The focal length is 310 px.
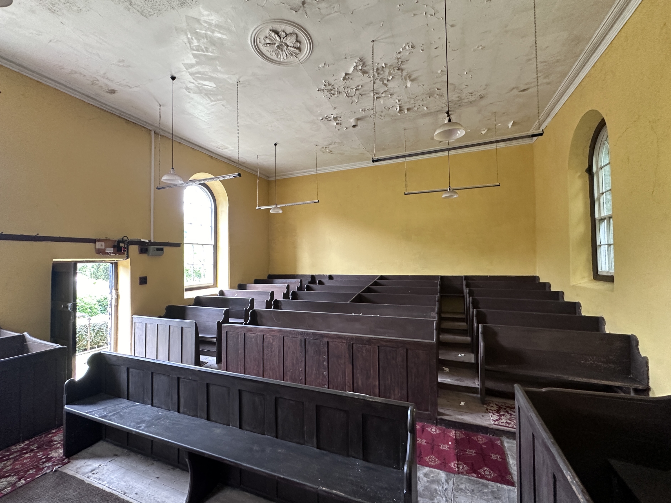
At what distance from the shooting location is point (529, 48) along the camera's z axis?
130 inches

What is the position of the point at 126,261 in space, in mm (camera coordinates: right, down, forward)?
(-3095, 145, 4441)

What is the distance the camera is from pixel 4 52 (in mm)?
3040

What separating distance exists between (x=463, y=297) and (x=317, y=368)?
3893 mm

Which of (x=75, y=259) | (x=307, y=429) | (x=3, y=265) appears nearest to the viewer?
(x=307, y=429)

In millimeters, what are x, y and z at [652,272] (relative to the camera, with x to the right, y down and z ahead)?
(2523, 170, 2491)

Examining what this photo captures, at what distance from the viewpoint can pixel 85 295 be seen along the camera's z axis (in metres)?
4.09

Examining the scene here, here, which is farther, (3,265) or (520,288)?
(520,288)

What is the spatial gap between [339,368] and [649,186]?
300cm

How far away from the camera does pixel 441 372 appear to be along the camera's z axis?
11.6 feet

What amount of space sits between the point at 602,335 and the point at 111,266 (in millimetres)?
5894

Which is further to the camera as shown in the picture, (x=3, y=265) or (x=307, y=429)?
(x=3, y=265)

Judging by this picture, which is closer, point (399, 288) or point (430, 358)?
point (430, 358)

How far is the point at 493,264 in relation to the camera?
624 centimetres

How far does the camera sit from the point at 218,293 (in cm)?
610

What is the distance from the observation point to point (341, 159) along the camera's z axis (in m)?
6.91

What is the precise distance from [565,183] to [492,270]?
245 centimetres

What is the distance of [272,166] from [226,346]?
4.89 m

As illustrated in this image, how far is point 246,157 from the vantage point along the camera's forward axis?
21.3 feet

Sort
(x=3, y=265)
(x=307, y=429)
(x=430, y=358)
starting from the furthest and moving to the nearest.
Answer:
(x=3, y=265), (x=430, y=358), (x=307, y=429)

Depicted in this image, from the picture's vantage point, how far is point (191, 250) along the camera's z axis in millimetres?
5875

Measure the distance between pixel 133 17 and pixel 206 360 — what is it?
390 cm

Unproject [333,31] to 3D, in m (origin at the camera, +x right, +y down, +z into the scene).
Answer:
(-0.02, -2.10, 2.93)
